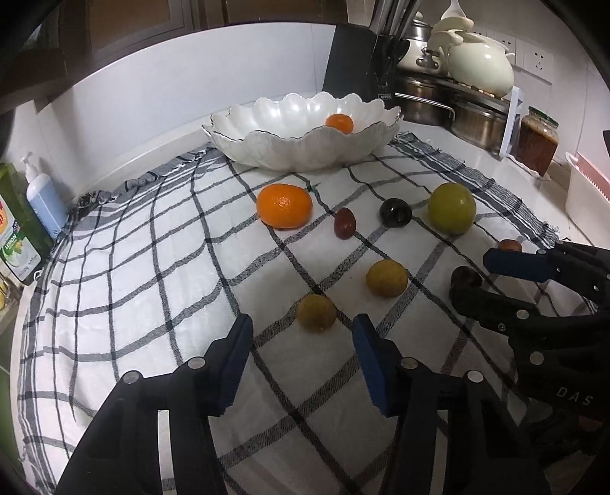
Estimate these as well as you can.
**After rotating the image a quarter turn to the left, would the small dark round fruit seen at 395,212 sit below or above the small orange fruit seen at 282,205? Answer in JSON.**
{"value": "above"}

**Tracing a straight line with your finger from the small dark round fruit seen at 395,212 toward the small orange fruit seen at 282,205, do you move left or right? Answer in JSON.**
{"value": "left"}

